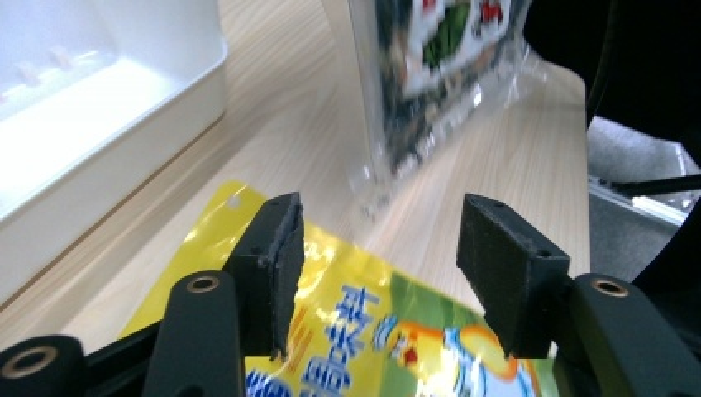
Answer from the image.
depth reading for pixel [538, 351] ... 7.6cm
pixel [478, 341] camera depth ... 17.2cm
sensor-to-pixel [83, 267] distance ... 18.3cm
